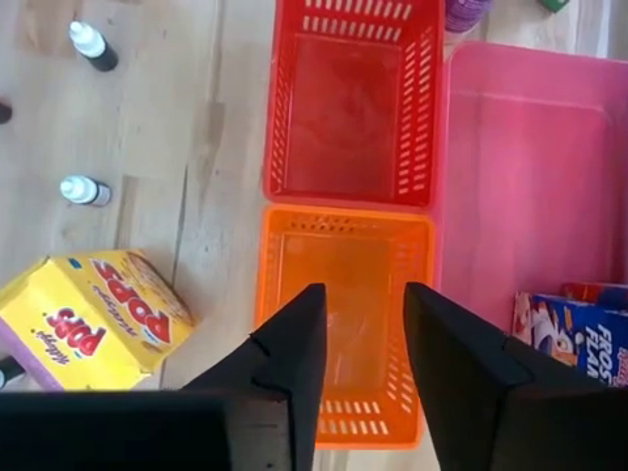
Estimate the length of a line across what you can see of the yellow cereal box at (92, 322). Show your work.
Physical size ≈ 7.0 cm
Opposite edges: (40, 262), (142, 381)
Apparent size = √((142 − 40)² + (381 − 262)²) = 157 px
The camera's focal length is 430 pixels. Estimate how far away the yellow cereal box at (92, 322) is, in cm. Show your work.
Distance from the camera = focal length × physical size ÷ apparent size = 430 × 7.0 ÷ 157 = 19.2 cm
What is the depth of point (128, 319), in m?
0.22
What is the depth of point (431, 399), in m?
0.09
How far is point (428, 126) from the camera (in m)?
0.29
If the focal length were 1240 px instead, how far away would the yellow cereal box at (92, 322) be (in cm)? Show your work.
Distance from the camera = focal length × physical size ÷ apparent size = 1240 × 7.0 ÷ 157 = 55.3 cm
